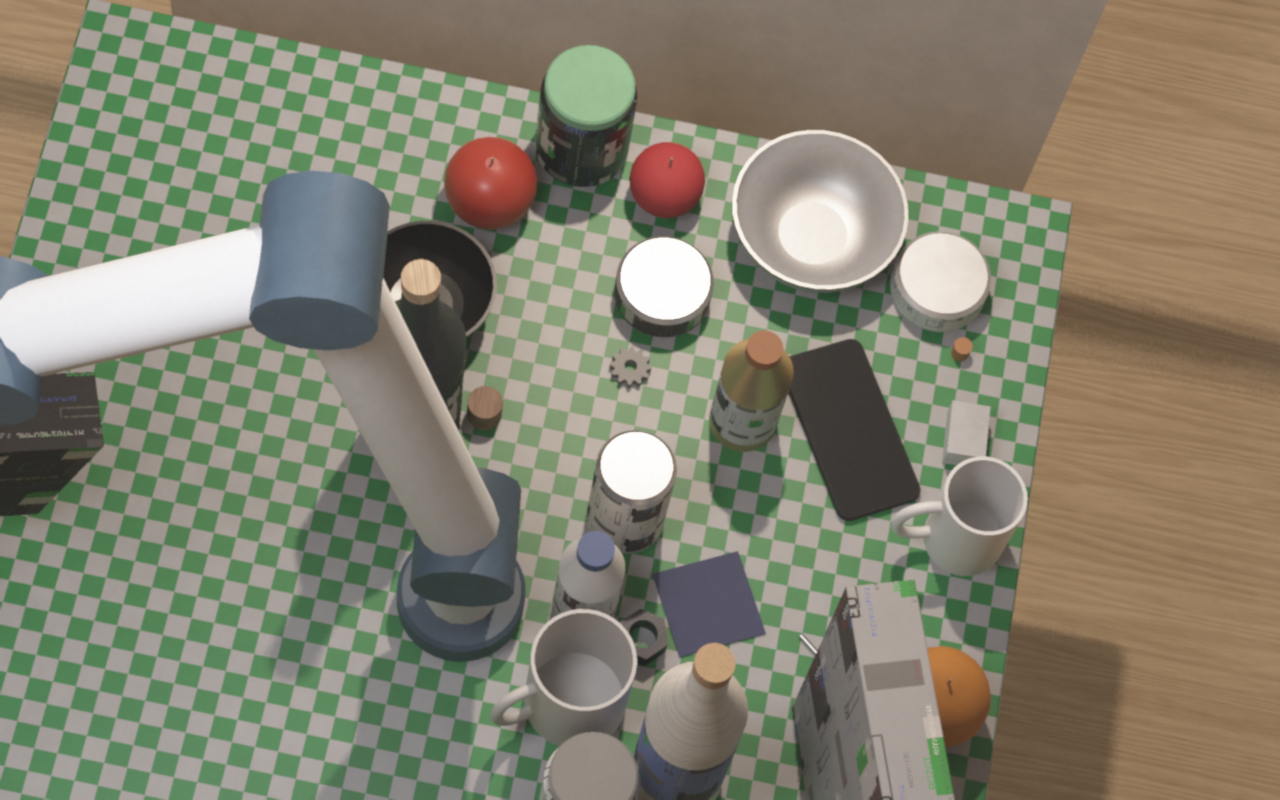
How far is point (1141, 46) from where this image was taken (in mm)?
3552

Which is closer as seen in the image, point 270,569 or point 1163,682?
point 270,569

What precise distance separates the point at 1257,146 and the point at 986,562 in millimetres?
1176

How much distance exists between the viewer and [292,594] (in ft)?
8.13

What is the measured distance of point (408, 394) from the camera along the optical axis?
2034 mm

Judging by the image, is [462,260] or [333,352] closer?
[333,352]

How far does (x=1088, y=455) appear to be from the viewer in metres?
3.34

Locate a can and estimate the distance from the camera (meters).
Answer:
[940,281], 2.601 meters

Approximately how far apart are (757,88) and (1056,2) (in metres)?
0.38

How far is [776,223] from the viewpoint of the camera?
8.675ft

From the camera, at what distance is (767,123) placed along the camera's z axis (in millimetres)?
3146

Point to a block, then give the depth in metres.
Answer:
(965,432), 2.558 metres

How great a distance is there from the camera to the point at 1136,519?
10.870 ft

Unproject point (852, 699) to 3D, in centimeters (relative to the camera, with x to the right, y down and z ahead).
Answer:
(15.8, 22.2, 220.9)

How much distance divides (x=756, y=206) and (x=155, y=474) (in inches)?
22.72

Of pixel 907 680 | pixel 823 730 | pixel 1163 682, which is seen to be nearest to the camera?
pixel 907 680

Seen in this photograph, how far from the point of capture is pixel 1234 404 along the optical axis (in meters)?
3.38

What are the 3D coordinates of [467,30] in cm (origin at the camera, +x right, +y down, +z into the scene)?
(-17.9, -38.3, 308.7)

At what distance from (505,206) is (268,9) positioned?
66.6 cm
